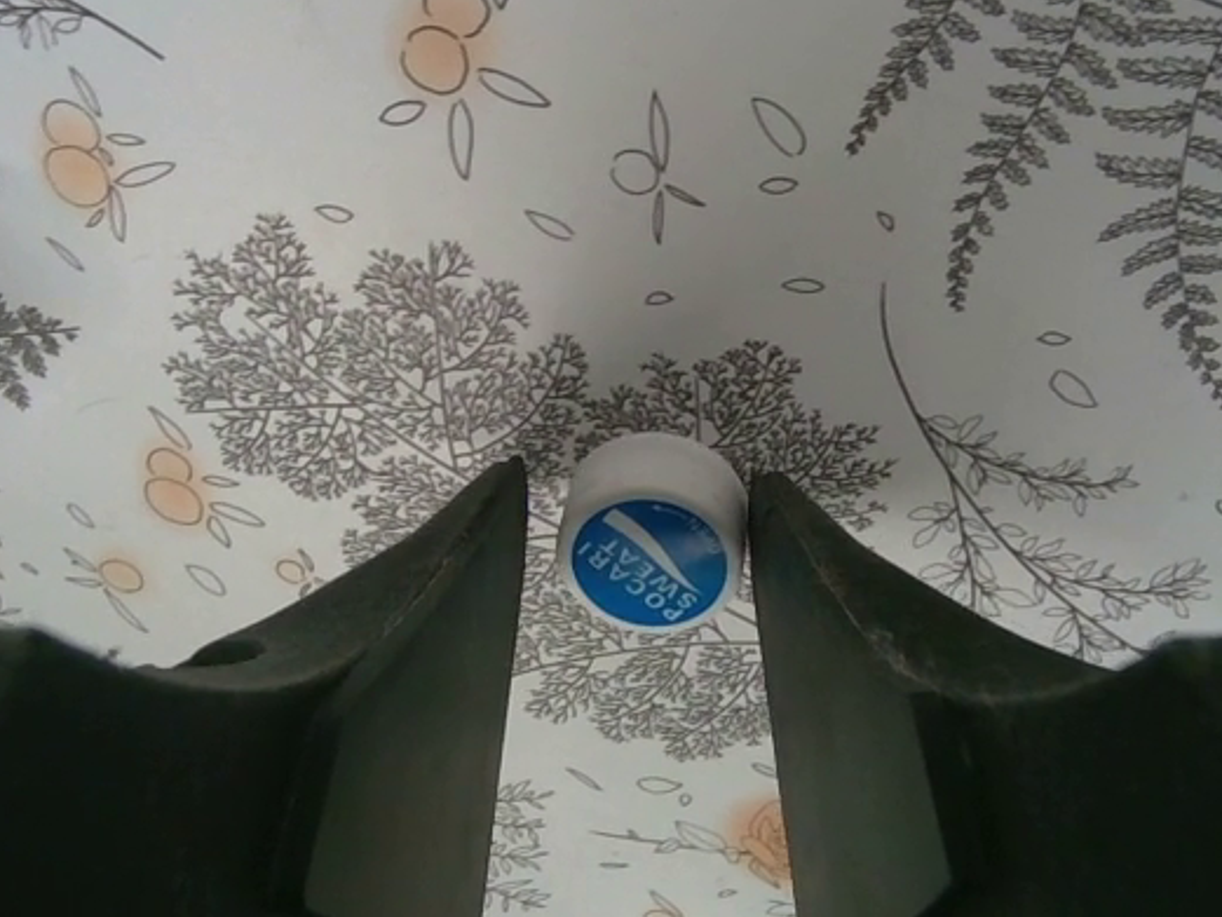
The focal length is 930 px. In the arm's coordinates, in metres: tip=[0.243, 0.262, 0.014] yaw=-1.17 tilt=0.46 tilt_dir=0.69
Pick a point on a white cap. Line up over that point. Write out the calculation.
White cap: pixel (655, 512)
Where the gripper would land: (636, 487)
Gap right in the image ≈ 0.004 m
Gap up in the image ≈ 0.003 m
Image right, in the arm's axes = (cos(yaw), sin(yaw)) = (cos(-1.17), sin(-1.17)) = (0.390, -0.921)
Image up, in the arm's axes = (-sin(yaw), cos(yaw)) = (0.921, 0.390)
Move = gap right · image right + gap up · image up = 0.004 · (0.390, -0.921) + 0.003 · (0.921, 0.390) = (0.004, -0.003) m
New position = tip + move = (0.243, 0.262) + (0.004, -0.003) = (0.247, 0.259) m
Distance to move = √(0.004² + (-0.003)²) = 0.005 m
Lined up before moving (within 0.02 m)? 0.005 < 0.02, so yes
